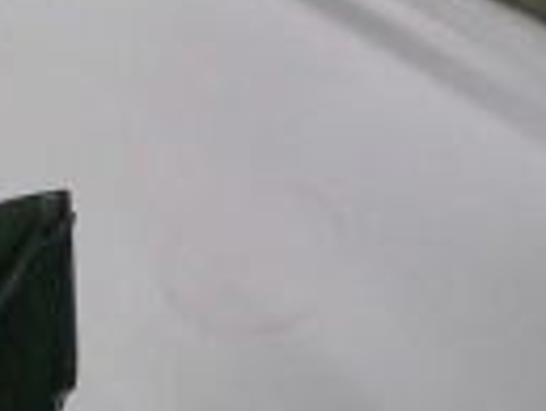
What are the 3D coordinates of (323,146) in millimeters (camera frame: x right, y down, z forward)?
(12, -14, 210)

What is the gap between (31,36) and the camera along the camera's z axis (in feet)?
0.836

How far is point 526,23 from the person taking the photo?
0.225m

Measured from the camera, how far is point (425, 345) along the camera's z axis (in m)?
0.174

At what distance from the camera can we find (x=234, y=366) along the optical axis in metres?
0.178

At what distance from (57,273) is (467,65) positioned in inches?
5.91

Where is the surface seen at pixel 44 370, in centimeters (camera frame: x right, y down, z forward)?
(-2.2, 1.6, 8.9)

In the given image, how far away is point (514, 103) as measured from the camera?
209 mm

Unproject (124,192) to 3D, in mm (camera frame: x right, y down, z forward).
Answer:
(-34, -3, 211)

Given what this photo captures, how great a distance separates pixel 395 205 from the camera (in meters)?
0.196

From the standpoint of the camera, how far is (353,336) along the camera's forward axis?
0.582ft

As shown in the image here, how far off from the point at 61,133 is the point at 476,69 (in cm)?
10.2

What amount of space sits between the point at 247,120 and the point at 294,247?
0.133 ft

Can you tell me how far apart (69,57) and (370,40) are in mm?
80

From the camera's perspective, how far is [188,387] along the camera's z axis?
17.6 cm

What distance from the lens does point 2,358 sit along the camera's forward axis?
7.8 cm

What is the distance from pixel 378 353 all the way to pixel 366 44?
0.089m

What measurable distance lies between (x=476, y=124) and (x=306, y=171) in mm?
40
